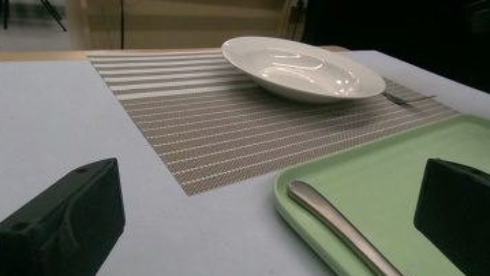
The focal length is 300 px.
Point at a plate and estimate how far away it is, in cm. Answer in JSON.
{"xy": [302, 71], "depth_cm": 44.3}
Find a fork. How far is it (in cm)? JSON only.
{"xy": [399, 100], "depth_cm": 43.3}
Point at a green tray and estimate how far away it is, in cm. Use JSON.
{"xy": [366, 176], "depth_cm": 25.1}
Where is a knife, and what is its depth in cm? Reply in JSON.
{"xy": [302, 193], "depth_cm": 20.8}
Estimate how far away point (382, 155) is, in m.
0.29
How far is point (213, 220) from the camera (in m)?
0.19
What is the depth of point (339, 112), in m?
0.36
